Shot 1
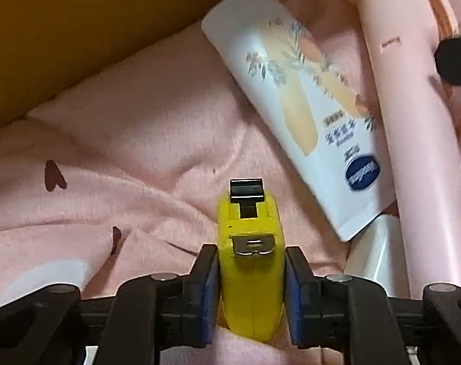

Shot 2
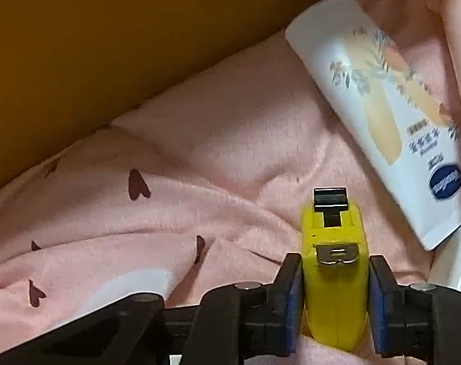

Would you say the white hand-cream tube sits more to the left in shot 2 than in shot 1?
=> no
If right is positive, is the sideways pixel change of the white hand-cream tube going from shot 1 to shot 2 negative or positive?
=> positive
